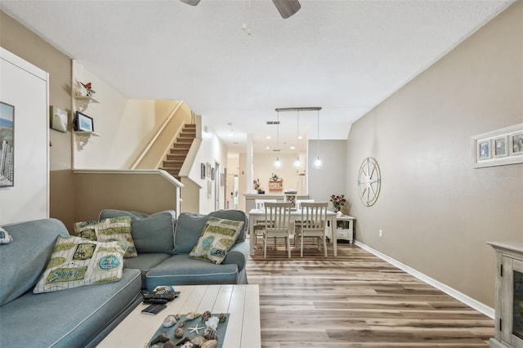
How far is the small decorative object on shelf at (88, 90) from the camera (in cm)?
352.9
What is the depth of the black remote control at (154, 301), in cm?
180.3
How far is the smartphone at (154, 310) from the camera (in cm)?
168.8
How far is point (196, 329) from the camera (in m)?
1.463
